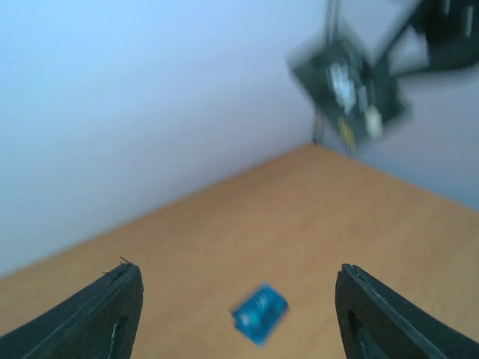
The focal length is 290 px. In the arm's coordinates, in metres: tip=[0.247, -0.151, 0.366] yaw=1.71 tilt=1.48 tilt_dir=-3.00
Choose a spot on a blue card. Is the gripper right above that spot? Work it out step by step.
Blue card: at (260, 313)
Spot straight below the gripper: below the image
Offset right in the image: about 0.020 m
Offset up in the image: about 0.223 m
Image right, in the arm's axes = (cos(yaw), sin(yaw)) = (cos(1.71), sin(1.71)) = (-0.139, 0.990)
Image up, in the arm's axes = (-sin(yaw), cos(yaw)) = (-0.990, -0.139)
Move = offset right * image right + offset up * image up = 0.020 * (-0.139, 0.990) + 0.223 * (-0.990, -0.139) = (-0.224, -0.011) m
New position = tip + move = (0.247, -0.151) + (-0.224, -0.011) = (0.023, -0.162) m
Length of the move = sqrt((-0.224)^2 + (-0.011)^2) = 0.224 m
Lined up (within 0.02 m)? 0.224 >= 0.02, so no
